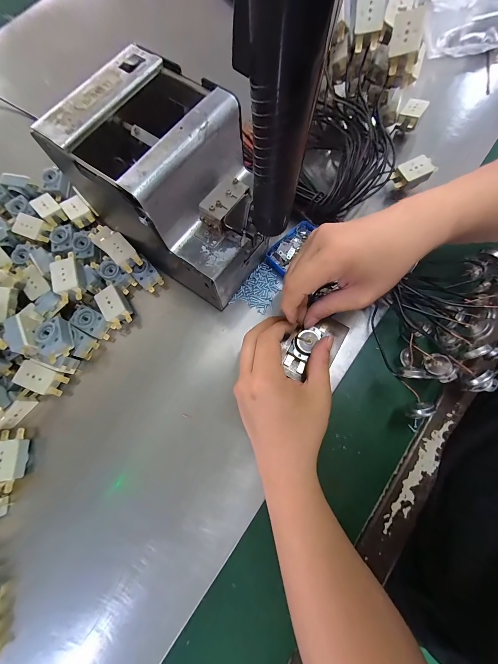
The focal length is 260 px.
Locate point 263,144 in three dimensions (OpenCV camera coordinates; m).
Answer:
(0.010, -0.122, 0.167)

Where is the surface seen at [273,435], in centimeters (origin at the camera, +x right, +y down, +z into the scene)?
(2.1, 8.9, 22.1)

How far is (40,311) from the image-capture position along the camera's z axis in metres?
0.283

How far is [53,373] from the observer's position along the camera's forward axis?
0.939ft

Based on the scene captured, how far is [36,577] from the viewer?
25.3 centimetres

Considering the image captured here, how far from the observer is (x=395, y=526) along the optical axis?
26.5cm

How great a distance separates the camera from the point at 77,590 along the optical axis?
0.263 metres

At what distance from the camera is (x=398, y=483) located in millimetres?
275

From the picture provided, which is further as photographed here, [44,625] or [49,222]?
[49,222]

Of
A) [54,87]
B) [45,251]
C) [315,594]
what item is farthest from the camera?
[54,87]

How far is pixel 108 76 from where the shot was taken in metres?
0.220

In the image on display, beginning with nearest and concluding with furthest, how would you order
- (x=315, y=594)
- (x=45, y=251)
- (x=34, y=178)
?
1. (x=315, y=594)
2. (x=45, y=251)
3. (x=34, y=178)

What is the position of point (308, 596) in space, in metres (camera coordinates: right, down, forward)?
(0.049, 0.217, 0.211)

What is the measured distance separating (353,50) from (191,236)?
28.0 cm

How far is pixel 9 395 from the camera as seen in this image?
26.8cm

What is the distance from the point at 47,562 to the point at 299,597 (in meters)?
0.253

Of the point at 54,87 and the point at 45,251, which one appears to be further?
the point at 54,87

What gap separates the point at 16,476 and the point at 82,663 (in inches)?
7.15

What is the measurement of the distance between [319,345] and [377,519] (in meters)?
0.194

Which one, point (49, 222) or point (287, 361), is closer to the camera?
point (287, 361)

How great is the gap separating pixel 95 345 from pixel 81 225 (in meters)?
0.165

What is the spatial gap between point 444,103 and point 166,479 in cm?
81.2

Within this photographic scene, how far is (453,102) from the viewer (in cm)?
48.4
